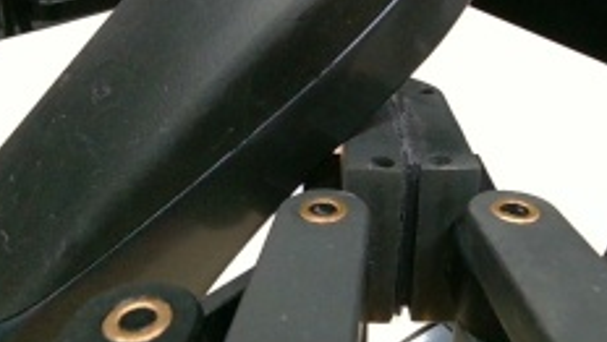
Operator: depth from camera for the handle seen at [226, 74]
A rough figure will do.
Robot: About 82 mm.
Operator: So how far away from us is pixel [286, 155] in this picture? A rough figure will do.
Robot: About 88 mm.
Operator: Could you work out the distance between pixel [194, 236] and the handle seen at [226, 74]? A rough figure will do.
Robot: About 25 mm.
Operator: In this picture, how far from the camera is pixel [317, 283]? A rough figure will do.
Robot: About 63 mm.
Operator: Pixel [37, 19] and pixel [506, 314]: which is further from the camera?
Robot: Pixel [37, 19].
Operator: Estimate the camera's range to pixel [194, 236]. A rough figure will do.
Robot: About 88 mm.
